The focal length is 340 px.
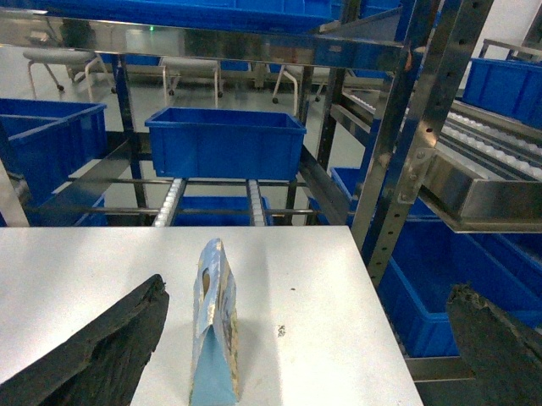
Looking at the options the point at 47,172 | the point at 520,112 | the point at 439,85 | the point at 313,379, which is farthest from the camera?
the point at 520,112

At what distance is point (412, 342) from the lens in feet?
2.859

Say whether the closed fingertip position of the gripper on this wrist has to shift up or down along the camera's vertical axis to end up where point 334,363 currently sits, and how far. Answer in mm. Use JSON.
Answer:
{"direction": "down", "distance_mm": 176}

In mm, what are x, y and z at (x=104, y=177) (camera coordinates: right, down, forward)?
(-520, -97, 1013)

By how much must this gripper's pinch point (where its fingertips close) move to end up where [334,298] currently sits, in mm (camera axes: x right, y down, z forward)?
(78, 115, 428)

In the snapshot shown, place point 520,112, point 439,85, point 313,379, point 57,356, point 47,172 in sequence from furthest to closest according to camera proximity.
point 520,112 > point 47,172 > point 439,85 > point 313,379 > point 57,356

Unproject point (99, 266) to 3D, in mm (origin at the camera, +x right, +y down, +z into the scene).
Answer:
(-290, 93, 548)

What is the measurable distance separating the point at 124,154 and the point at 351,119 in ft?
2.553

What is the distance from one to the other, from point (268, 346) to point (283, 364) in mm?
32

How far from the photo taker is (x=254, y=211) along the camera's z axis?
85.9cm

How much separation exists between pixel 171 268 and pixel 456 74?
55.8 centimetres

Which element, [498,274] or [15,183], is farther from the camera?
[498,274]

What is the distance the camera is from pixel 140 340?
0.273 ft

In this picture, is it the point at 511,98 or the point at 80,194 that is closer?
the point at 80,194

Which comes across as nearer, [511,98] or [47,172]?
[47,172]

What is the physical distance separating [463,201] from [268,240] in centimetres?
33.8

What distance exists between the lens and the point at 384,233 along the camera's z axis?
75.2 cm

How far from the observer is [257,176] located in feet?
3.523

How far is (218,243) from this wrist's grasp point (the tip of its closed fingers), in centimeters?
29.5

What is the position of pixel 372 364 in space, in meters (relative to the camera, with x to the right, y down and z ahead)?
(0.121, 0.202, 0.441)

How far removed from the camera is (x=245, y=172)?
1063mm

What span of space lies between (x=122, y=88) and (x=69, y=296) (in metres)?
0.873

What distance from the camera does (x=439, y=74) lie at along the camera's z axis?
54.5cm

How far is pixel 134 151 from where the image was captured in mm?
1274

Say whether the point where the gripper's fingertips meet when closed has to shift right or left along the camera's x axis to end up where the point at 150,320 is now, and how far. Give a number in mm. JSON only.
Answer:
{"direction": "left", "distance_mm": 42}

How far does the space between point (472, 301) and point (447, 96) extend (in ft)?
1.879

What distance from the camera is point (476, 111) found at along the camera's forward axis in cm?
112.5
